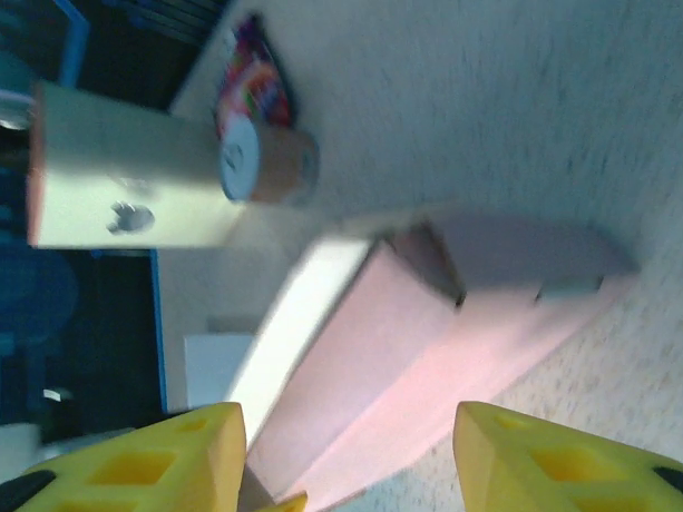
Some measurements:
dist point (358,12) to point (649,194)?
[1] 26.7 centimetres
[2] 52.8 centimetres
[1] 26.7 centimetres
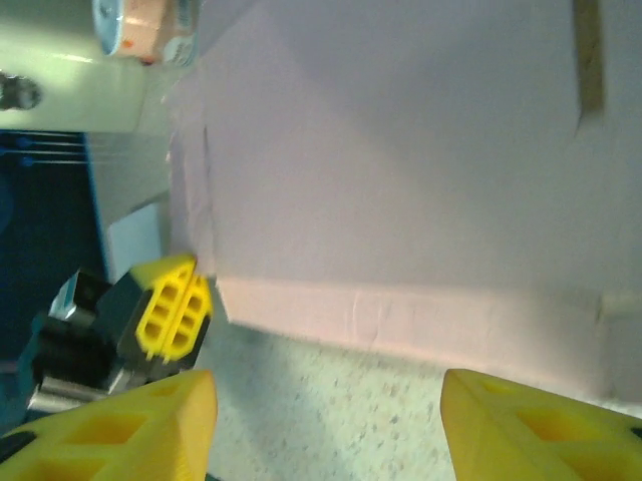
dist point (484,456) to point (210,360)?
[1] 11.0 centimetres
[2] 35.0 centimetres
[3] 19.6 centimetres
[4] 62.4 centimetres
[2] 35.0 centimetres
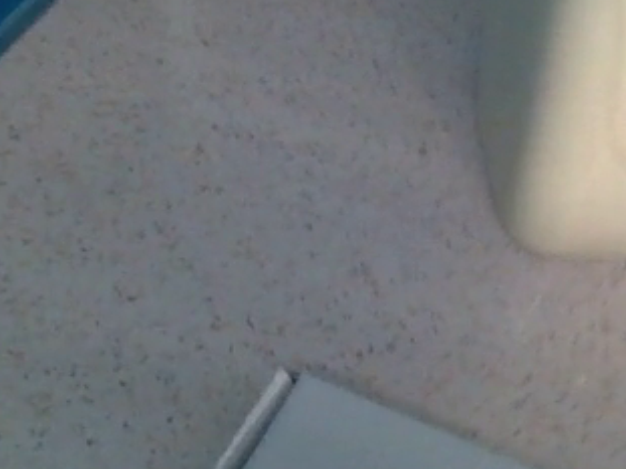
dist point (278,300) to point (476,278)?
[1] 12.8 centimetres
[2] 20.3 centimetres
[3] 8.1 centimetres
[3] 8.1 centimetres
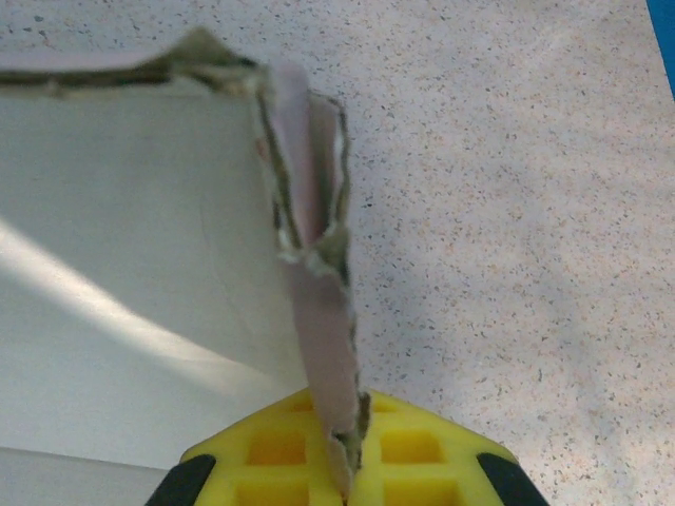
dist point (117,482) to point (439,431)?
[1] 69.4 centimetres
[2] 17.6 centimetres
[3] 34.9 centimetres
[2] 17.6 centimetres
